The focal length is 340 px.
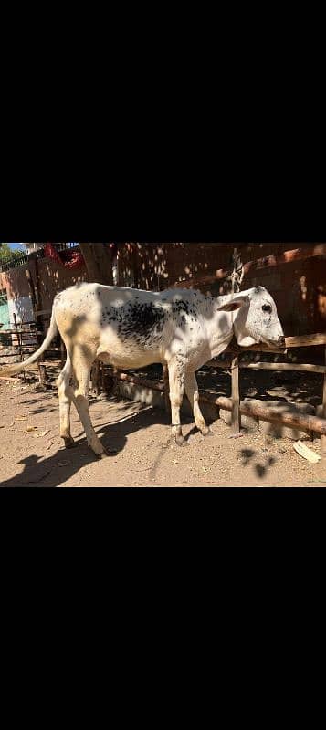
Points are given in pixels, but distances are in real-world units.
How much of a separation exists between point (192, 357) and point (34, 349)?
311 inches

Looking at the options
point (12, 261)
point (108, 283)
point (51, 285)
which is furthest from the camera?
point (12, 261)

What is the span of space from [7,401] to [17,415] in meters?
1.31

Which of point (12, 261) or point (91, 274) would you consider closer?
point (91, 274)

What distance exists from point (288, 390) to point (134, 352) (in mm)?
2853

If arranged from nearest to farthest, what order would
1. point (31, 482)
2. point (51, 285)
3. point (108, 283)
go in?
1. point (31, 482)
2. point (108, 283)
3. point (51, 285)

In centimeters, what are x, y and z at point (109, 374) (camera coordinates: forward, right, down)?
(665, -107, 19)

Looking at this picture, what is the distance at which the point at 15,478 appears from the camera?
3680 mm

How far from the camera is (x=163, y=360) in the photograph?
4422 millimetres

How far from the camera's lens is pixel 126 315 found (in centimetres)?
389

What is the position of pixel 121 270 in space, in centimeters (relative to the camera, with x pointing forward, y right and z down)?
(1095, -134, -309)

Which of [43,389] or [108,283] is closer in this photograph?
[108,283]

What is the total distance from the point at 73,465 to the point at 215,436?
1804 mm

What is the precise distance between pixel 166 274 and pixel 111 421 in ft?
17.1

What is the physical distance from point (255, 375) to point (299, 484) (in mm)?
3950

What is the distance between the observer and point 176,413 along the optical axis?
168 inches

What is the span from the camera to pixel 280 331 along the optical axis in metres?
3.93

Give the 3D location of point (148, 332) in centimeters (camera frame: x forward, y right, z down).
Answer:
(399, -17, -39)

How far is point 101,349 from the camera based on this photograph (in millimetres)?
3928

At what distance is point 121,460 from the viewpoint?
397cm

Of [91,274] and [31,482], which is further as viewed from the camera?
[91,274]

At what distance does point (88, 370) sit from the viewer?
398 centimetres

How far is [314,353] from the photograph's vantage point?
22.7 ft
